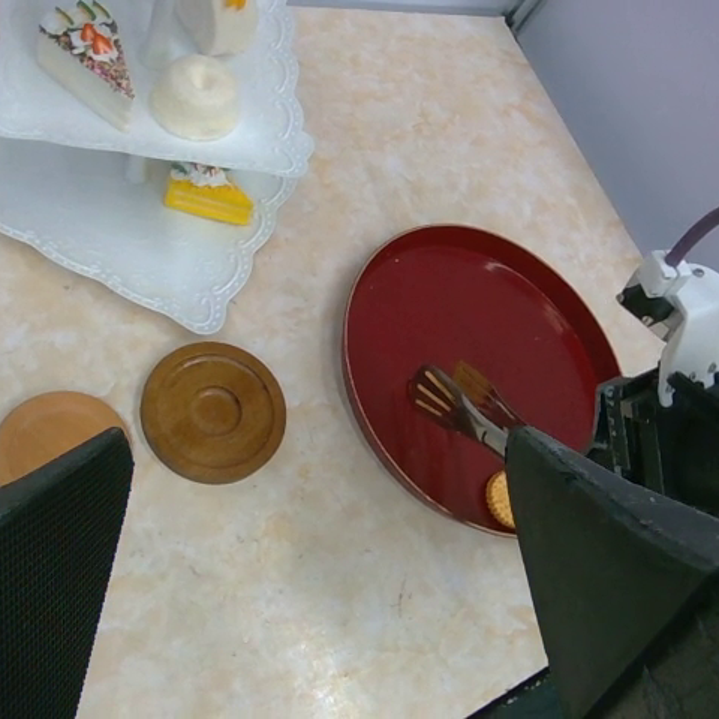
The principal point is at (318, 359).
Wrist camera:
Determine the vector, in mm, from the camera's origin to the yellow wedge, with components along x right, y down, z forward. (-90, -136, 536)
